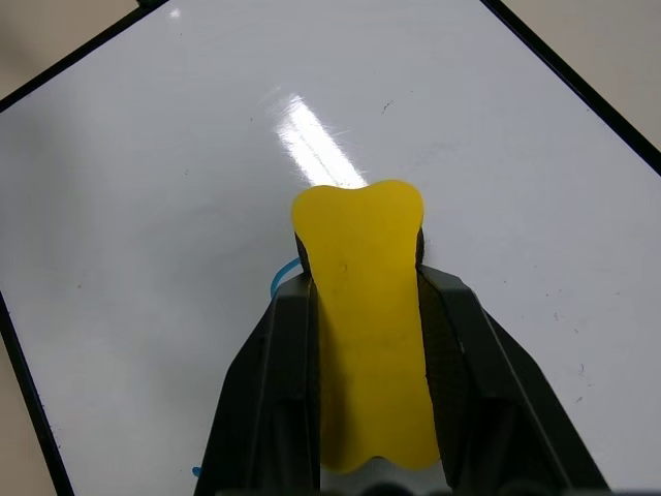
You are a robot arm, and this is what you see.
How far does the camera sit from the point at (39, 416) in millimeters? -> Approximately 130mm.
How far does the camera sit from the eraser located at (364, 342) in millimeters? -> Approximately 90mm.
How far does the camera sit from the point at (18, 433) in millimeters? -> Approximately 130mm.
